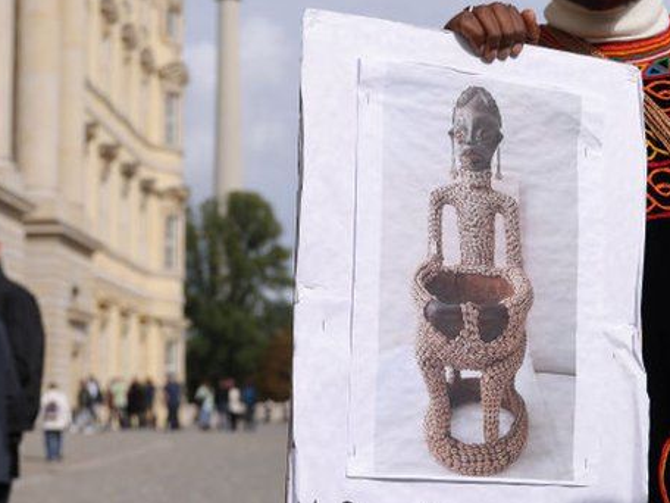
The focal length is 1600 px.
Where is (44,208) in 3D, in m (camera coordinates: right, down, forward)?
(-7.84, -1.17, 43.39)

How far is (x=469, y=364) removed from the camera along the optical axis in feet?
7.61

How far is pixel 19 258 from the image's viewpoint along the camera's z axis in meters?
37.6

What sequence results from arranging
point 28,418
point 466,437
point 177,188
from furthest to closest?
point 177,188, point 28,418, point 466,437

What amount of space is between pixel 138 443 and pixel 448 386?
35215 millimetres

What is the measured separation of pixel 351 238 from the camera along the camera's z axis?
7.41ft

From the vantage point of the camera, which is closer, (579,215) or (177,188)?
(579,215)

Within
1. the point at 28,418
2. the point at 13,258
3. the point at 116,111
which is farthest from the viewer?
the point at 116,111

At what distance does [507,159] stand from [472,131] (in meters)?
0.07

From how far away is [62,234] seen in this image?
1724 inches

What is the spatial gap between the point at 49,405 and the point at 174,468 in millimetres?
2569

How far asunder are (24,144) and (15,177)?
5981mm

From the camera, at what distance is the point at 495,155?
2405 mm

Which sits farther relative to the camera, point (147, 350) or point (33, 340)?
point (147, 350)

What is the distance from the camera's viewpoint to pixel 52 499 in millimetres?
18239

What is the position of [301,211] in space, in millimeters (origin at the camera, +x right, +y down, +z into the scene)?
(-46, -57, 2242)

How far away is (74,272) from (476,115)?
4382cm

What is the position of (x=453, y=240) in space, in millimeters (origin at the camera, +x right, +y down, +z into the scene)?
(174, -16, 2338)

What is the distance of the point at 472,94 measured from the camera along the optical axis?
7.88 feet

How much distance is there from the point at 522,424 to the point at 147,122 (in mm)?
64976

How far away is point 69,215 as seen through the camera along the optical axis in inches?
1818

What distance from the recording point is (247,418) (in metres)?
53.1

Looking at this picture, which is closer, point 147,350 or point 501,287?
point 501,287
